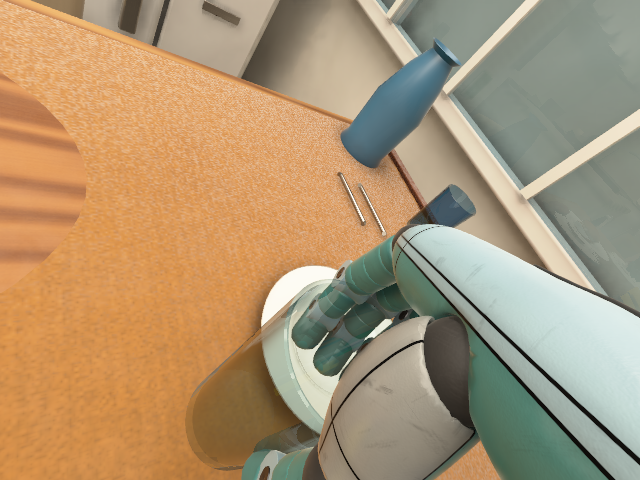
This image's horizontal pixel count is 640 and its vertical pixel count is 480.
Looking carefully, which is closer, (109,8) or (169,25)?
(109,8)

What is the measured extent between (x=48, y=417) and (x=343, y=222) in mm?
418

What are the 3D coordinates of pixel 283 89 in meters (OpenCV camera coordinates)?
(-0.166, -0.684, 1.544)

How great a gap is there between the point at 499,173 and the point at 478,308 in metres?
0.791

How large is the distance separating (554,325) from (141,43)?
64.0 cm

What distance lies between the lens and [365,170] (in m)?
0.701

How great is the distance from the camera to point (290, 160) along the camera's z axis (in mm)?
562

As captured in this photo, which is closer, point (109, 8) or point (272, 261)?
point (272, 261)

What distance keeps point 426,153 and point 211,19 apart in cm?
86.5

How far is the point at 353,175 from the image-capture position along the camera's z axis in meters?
0.659

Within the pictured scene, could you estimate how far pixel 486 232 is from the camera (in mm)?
849

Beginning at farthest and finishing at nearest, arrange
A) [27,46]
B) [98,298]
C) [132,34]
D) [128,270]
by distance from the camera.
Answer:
1. [132,34]
2. [27,46]
3. [128,270]
4. [98,298]

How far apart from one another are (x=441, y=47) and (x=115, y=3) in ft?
3.312

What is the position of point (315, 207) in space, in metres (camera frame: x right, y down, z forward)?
(-0.007, -0.051, 0.530)

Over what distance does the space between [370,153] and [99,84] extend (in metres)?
0.465

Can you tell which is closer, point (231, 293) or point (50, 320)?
point (50, 320)

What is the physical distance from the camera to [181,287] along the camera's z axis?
331 millimetres

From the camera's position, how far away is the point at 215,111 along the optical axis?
51.9cm

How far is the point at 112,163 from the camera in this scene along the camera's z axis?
364mm

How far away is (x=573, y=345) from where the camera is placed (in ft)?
0.198

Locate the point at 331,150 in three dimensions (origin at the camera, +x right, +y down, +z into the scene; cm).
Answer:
(2.2, -17.5, 66.4)

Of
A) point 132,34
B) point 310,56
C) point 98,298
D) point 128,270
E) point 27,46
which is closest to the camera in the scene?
point 98,298

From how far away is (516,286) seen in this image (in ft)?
0.259
